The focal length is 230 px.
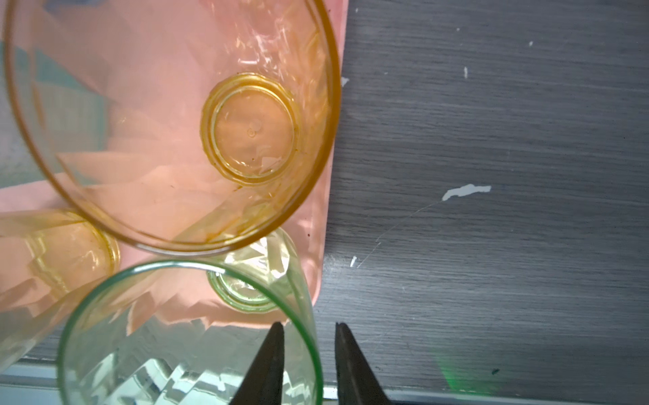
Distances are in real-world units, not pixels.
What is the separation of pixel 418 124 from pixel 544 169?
9.1cm

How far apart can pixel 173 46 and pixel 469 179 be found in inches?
8.00

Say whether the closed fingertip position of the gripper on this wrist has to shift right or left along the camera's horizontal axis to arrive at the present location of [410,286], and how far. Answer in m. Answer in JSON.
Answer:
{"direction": "right", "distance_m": 0.072}

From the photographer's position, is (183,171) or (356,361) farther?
(183,171)

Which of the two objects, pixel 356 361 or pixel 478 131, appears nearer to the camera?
pixel 356 361

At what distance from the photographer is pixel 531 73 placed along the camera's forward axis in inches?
5.55

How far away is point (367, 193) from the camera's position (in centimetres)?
15.3

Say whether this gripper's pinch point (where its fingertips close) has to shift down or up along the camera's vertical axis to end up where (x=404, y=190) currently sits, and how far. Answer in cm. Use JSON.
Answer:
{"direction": "up", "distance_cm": 5.9}

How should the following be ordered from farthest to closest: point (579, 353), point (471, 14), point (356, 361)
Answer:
point (579, 353) → point (471, 14) → point (356, 361)

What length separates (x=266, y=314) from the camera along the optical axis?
149 millimetres

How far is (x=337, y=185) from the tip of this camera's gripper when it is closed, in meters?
0.087

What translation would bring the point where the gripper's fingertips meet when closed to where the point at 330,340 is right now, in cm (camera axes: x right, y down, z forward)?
(1.4, 4.7, 7.7)

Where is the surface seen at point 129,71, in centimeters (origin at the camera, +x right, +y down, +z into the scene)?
(-11.1, -7.6, 13.8)

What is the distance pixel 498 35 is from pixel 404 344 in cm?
20.3

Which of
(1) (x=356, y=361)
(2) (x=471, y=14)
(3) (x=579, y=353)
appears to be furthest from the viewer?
(3) (x=579, y=353)

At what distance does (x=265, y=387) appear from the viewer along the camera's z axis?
62 mm

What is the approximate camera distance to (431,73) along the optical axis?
0.141 m

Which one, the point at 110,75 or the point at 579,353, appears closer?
the point at 110,75

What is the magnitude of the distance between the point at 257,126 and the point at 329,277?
0.359ft

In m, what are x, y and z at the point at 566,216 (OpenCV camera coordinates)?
(0.175, 0.008, 0.156)

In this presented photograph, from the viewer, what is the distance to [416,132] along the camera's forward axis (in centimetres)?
14.6

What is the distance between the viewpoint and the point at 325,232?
14.5 centimetres

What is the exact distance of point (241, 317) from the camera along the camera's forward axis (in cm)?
15.2

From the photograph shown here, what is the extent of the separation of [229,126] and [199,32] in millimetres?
53

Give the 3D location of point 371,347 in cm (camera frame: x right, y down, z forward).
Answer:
(4.5, 10.3, 17.2)

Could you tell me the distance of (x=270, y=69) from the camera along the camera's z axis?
0.456 feet
